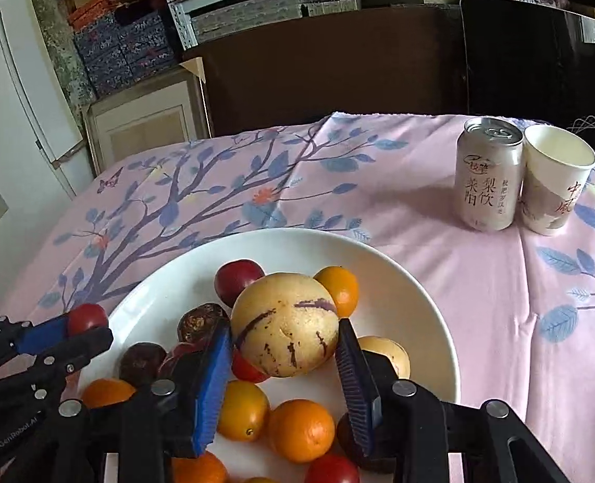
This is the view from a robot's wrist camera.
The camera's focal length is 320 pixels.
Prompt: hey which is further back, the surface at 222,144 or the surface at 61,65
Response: the surface at 61,65

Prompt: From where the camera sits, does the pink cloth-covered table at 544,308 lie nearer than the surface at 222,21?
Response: yep

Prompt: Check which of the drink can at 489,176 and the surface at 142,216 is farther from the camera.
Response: the surface at 142,216

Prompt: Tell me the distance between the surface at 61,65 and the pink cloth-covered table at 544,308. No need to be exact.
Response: about 1712 mm

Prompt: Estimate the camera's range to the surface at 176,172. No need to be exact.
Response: about 462 mm

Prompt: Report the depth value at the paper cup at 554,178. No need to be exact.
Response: about 194 mm

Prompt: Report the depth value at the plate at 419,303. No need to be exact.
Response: about 191 mm

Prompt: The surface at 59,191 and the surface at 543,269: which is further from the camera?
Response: the surface at 59,191

